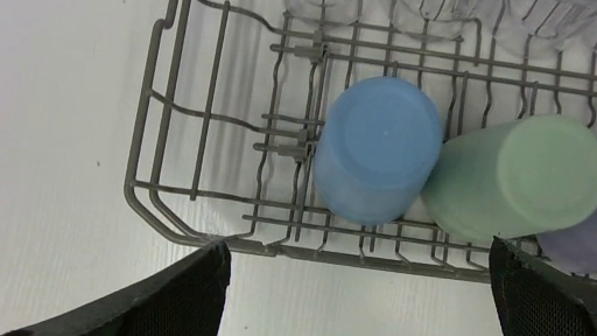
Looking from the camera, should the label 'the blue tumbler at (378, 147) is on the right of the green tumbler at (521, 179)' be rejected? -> yes
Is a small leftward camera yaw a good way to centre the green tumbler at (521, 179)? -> no
